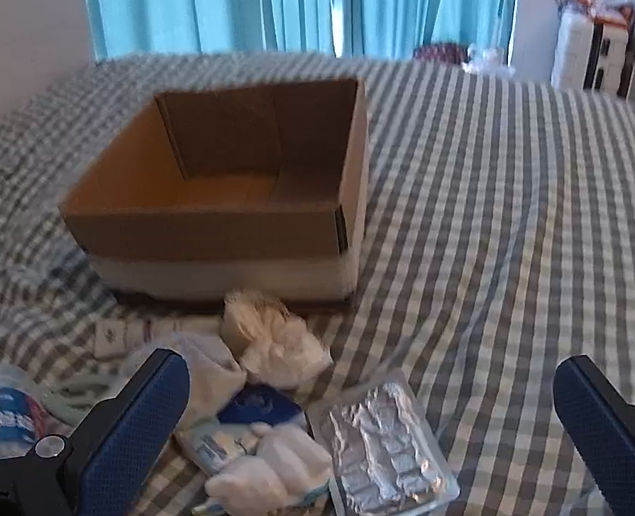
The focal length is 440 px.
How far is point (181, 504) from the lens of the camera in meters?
0.221

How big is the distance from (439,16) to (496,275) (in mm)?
2196

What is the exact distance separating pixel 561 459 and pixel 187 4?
53.76 inches

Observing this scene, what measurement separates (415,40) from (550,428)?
233.8 centimetres

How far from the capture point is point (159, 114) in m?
0.406

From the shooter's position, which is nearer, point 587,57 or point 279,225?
point 279,225

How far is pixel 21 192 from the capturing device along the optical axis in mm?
497

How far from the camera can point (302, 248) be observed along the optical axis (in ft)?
0.893

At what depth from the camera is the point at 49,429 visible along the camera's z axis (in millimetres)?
254

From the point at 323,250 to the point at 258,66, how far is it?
497 millimetres

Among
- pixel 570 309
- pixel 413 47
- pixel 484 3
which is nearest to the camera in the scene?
pixel 570 309

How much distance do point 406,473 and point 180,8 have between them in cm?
130.5

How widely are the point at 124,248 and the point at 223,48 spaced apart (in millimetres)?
1247

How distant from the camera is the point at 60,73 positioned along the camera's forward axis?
0.753 metres

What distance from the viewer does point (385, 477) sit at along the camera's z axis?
0.220 metres

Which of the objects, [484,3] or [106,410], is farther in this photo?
[484,3]

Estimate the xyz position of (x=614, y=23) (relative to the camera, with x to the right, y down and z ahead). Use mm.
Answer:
(1143, -915, 1241)

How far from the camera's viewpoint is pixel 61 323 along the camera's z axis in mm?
332

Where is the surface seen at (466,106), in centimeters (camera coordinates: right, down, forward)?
(18.4, -18.9, 50.2)

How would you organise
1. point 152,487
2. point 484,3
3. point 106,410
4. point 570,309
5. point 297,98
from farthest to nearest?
point 484,3, point 297,98, point 570,309, point 152,487, point 106,410

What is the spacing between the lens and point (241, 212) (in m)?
0.256

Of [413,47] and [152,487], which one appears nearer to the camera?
[152,487]

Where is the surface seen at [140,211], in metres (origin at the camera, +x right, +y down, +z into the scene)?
(-0.115, -0.028, 0.267)
